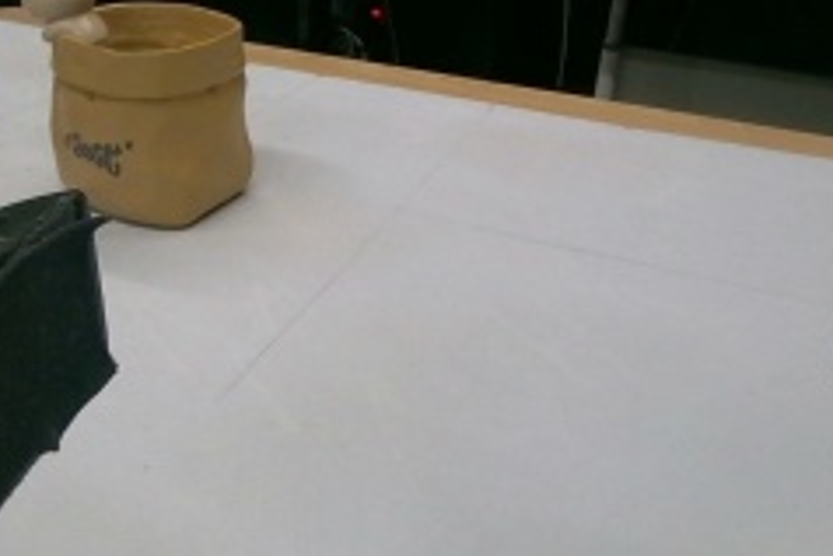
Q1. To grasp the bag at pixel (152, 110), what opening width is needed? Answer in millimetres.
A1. roughly 79 millimetres

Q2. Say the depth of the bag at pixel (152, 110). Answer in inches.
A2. roughly 11.5 inches

